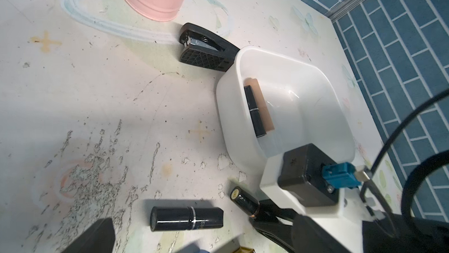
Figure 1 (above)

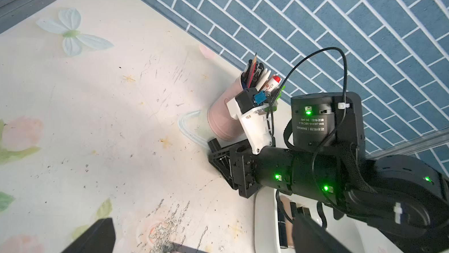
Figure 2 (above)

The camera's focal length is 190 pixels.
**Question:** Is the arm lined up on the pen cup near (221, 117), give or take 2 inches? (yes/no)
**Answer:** no

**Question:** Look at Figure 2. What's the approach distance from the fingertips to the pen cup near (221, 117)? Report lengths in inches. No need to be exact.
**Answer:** approx. 11 inches

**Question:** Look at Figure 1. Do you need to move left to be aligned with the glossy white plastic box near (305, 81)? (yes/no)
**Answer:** no

